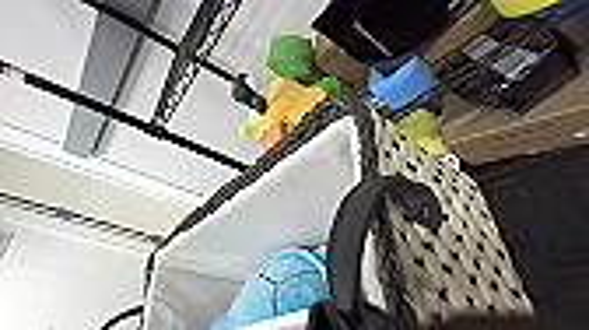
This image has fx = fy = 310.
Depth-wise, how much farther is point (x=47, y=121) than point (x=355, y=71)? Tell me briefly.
The gap is 0.287 m.

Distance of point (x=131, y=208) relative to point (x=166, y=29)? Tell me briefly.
It comes to 2.282 m.

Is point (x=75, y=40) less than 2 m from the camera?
Yes

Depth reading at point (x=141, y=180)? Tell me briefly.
1.741 m, roughly.

